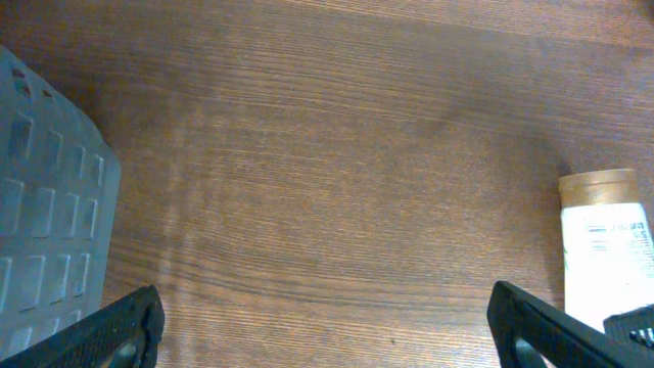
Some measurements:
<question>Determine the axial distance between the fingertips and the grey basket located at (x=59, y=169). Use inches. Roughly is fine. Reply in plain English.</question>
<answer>The approach depth from the fingertips to the grey basket located at (x=59, y=169) is about 4in.</answer>
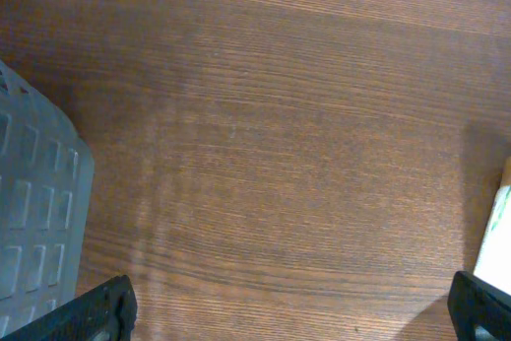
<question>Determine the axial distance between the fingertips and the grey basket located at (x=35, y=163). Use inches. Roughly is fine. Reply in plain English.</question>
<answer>The approach depth from the fingertips to the grey basket located at (x=35, y=163) is about 4in.</answer>
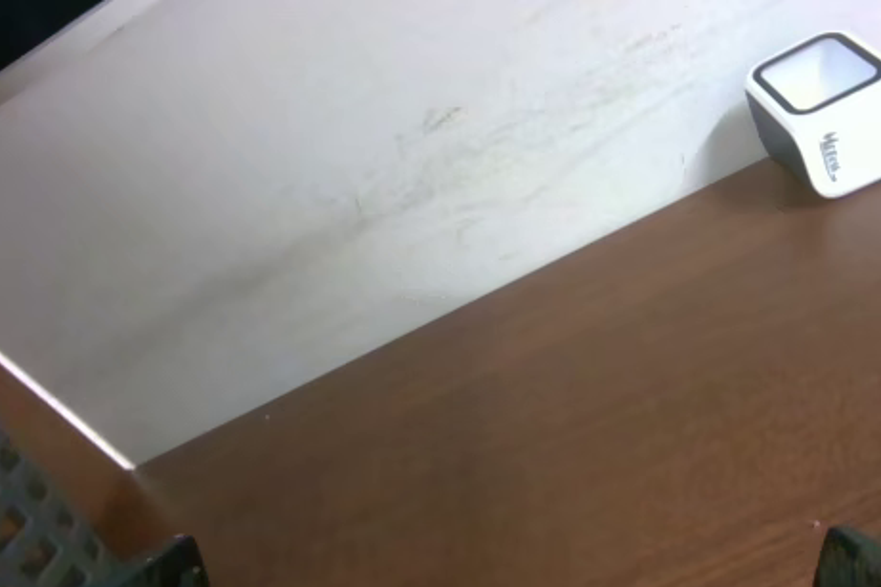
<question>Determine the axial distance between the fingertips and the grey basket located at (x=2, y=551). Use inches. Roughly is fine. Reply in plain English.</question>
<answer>The approach depth from the fingertips to the grey basket located at (x=2, y=551) is about 7in.</answer>
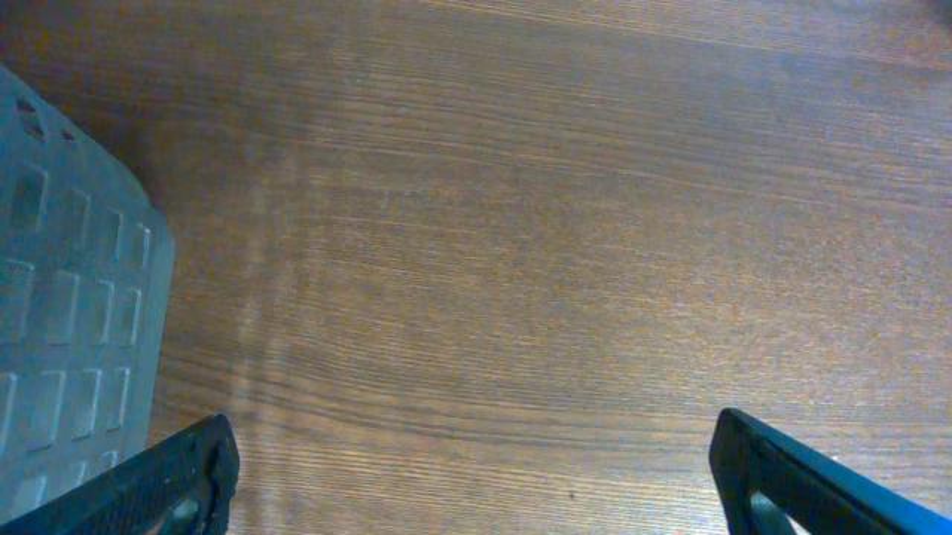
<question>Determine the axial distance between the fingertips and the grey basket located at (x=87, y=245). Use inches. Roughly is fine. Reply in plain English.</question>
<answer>The approach depth from the fingertips to the grey basket located at (x=87, y=245) is about 4in.</answer>
